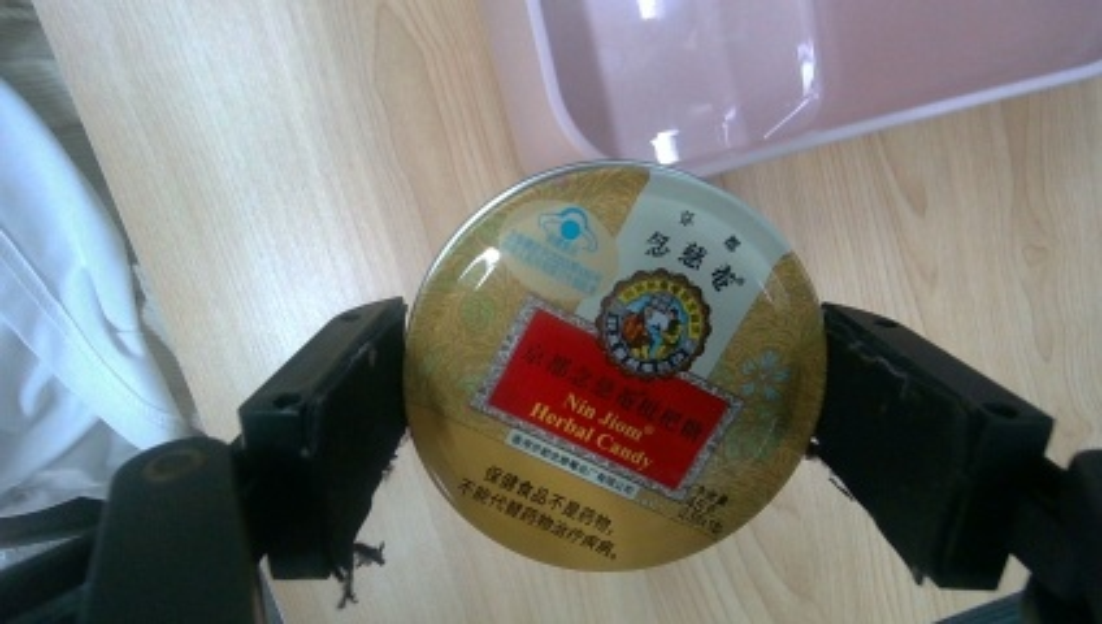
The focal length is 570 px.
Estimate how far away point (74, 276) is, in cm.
27.7
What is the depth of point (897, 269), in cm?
27.8
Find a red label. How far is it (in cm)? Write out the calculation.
Location: (640, 422)
Opposite edges: (512, 356), (701, 448)
Apparent size = sqrt((701 - 512)**2 + (448 - 356)**2) = 210 px
Real size ~ 3.3 cm
Distance = focal length * real size / apparent size = 570 * 3.3 / 210 = 9.0 cm
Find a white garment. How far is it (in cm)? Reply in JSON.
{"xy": [87, 401], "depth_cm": 28.1}
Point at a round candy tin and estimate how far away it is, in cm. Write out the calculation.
Location: (617, 344)
Opposite edges: (406, 365), (825, 365)
Apparent size = 825 - 406 = 419 px
Real size ~ 6.4 cm
Distance = focal length * real size / apparent size = 570 * 6.4 / 419 = 8.7 cm
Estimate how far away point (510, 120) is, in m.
0.244
